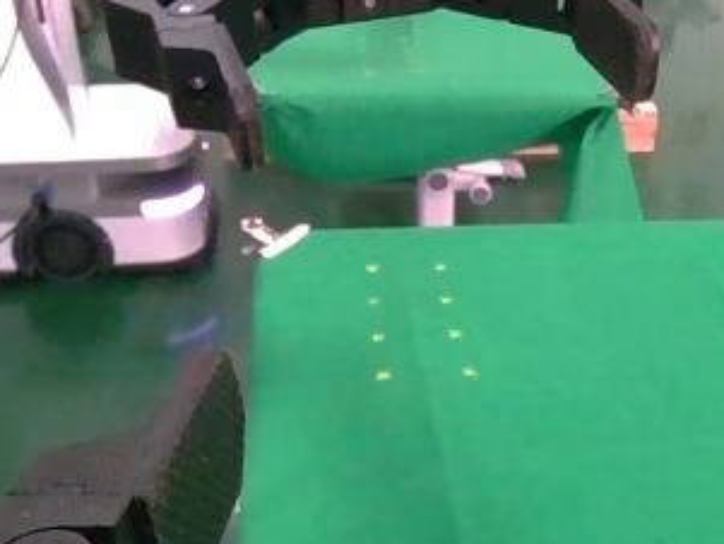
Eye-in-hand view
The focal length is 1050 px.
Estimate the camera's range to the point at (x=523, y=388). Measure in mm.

Around 906 millimetres.

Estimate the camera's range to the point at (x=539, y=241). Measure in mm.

Around 1132 millimetres.

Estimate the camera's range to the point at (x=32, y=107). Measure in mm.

Around 2048 millimetres.

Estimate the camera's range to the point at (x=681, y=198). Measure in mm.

Around 2503 millimetres.

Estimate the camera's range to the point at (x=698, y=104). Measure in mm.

Around 2937 millimetres.

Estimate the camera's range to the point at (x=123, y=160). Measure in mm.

Around 2082 millimetres.

